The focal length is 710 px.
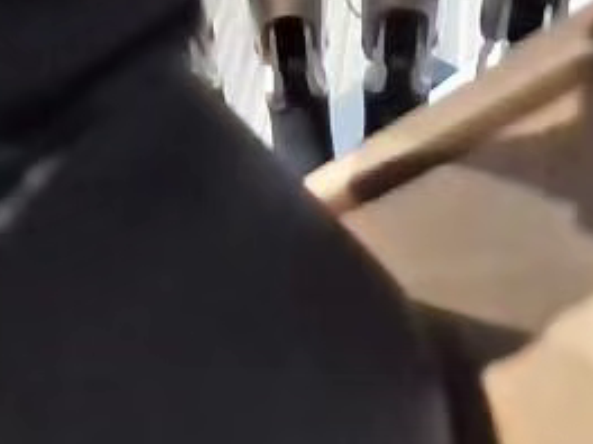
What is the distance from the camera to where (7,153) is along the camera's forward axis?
68 mm

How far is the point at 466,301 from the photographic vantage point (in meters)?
0.094

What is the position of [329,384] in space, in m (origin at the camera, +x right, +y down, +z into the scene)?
(0.003, 0.016, 0.072)

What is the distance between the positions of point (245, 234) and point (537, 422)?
0.040 m

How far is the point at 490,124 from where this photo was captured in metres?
0.099

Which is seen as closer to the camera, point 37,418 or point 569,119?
point 37,418

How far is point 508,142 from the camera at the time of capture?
0.318 feet

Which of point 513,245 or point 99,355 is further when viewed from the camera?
point 513,245

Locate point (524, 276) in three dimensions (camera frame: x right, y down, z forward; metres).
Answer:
(0.028, 0.007, 0.090)

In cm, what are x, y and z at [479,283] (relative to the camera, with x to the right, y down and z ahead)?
(2.4, 0.8, 9.3)

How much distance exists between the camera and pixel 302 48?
14.0 cm

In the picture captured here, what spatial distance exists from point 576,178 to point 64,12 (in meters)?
0.063

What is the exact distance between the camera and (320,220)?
8.0cm

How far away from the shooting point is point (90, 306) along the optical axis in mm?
61

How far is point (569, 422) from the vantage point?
0.261ft

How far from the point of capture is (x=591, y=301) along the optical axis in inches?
3.27

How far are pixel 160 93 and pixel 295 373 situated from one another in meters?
0.031

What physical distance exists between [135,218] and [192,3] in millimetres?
25

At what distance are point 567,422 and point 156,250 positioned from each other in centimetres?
4.9

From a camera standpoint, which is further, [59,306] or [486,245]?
[486,245]
